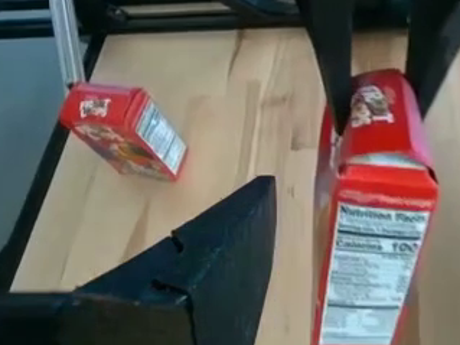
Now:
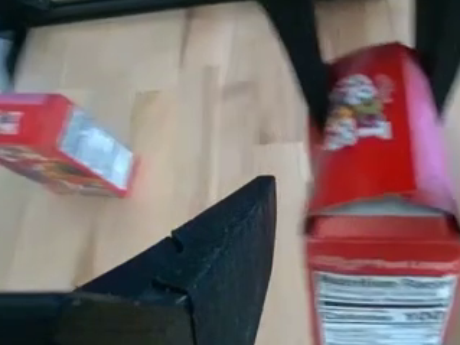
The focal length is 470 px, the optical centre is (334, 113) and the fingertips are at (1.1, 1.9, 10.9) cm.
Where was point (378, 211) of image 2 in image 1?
[383, 162]
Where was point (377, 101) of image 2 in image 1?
[384, 102]
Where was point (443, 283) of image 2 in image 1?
[420, 218]
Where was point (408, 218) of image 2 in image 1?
[403, 168]
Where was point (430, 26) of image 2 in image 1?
[418, 62]
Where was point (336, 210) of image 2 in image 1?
[356, 159]
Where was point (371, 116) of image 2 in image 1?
[381, 109]
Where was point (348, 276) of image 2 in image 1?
[359, 207]
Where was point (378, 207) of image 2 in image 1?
[384, 159]
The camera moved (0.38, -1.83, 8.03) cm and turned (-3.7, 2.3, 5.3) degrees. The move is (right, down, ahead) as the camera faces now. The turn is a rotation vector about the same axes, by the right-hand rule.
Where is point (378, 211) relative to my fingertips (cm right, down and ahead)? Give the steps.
Same point in image 1: (383, 162)
Lens distortion: small
Corrected for the turn = (383, 162) rotated by (3.7, -2.3, -5.3) degrees = (367, 128)
Shift in y = 128 − 211 = -83 px
Pixels from centre = 128 − 113 = 15 px
Depth = (focal length × move down − pixels from centre × move ahead) ÷ shift = (470 × (-1.83) − 15 × 8.03) ÷ (-83) = (-860.1 − 120.45) ÷ (-83) = -980.55 ÷ (-83) = 11.8 cm
Right of the camera = (x − centre x) × depth ÷ focal length = (378 − 334) × 11.8 ÷ 470 = 1.1 cm
Down from the camera = (y − centre y) × depth ÷ focal length = (211 − 113) × 11.8 ÷ 470 = 2.5 cm
Offset = (right, down, depth) − fingertips = (1.1, 2.5, 11.8) − (1.1, 1.9, 10.9) = (0.0, 0.6, 0.9) cm
Between the fingers? maybe
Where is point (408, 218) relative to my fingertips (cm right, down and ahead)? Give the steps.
Same point in image 1: (403, 168)
Lens distortion: small
Corrected for the turn = (403, 168) rotated by (3.7, -2.3, -5.3) degrees = (387, 132)
Shift in y = 132 − 218 = -86 px
Pixels from centre = 132 − 113 = 19 px
Depth = (focal length × move down − pixels from centre × move ahead) ÷ shift = (470 × (-1.83) − 19 × 8.03) ÷ (-86) = (-860.1 − 152.57) ÷ (-86) = -1012.67 ÷ (-86) = 11.8 cm
Right of the camera = (x − centre x) × depth ÷ focal length = (408 − 334) × 11.8 ÷ 470 = 1.9 cm
Down from the camera = (y − centre y) × depth ÷ focal length = (218 − 113) × 11.8 ÷ 470 = 2.6 cm
Offset = (right, down, depth) − fingertips = (1.9, 2.6, 11.8) − (1.1, 1.9, 10.9) = (0.8, 0.7, 0.9) cm
Between the fingers? maybe
